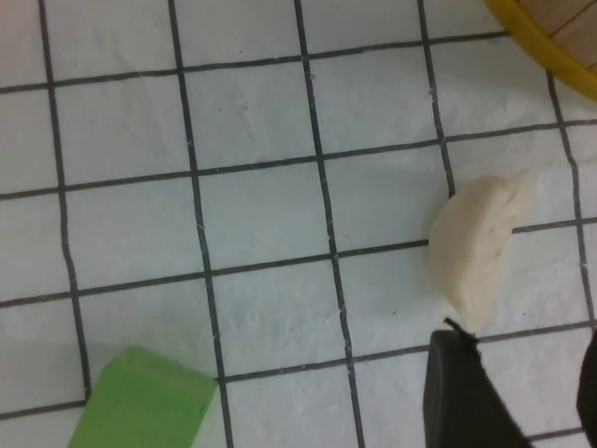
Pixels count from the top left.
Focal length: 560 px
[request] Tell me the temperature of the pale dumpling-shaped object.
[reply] Can't tell from a photo.
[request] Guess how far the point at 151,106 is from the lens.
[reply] 21.7 cm
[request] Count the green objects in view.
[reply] There is one green object in view.
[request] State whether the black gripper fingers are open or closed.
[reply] Open.
